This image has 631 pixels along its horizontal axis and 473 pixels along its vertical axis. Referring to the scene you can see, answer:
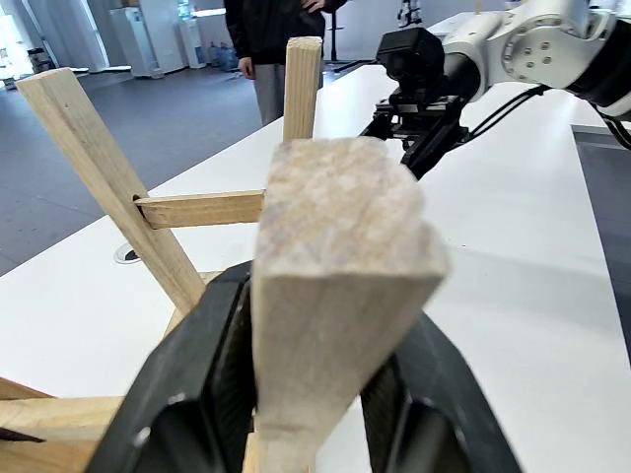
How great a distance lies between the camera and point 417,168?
0.830 feet

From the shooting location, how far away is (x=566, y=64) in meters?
0.260

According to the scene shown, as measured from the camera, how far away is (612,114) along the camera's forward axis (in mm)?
278

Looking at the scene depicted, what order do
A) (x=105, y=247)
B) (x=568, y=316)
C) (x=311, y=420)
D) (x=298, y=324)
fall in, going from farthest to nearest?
(x=105, y=247) > (x=568, y=316) > (x=311, y=420) > (x=298, y=324)

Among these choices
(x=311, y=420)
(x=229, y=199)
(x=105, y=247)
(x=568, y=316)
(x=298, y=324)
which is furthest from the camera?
(x=105, y=247)

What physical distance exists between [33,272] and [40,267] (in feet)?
0.036

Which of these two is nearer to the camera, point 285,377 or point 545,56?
point 285,377

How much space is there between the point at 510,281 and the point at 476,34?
249mm

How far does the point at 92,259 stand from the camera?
0.420m

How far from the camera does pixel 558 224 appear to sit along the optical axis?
15.61 inches

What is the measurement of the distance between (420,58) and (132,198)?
24.5cm

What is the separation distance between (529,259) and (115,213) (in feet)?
1.355

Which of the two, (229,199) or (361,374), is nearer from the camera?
(361,374)

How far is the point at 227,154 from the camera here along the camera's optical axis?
2.223 feet

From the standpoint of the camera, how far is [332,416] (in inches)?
3.17

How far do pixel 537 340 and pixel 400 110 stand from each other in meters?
0.249

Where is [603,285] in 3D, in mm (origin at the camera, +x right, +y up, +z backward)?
(309, -36, -318)

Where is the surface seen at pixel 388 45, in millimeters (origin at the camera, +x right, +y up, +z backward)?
(63, 174, -252)

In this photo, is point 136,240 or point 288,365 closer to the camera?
point 288,365

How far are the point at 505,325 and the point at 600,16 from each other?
0.280 m

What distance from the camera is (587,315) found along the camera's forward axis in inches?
11.50

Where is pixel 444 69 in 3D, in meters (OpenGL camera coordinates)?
(0.118, 0.166, -0.272)

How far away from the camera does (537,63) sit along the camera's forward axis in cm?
26.6
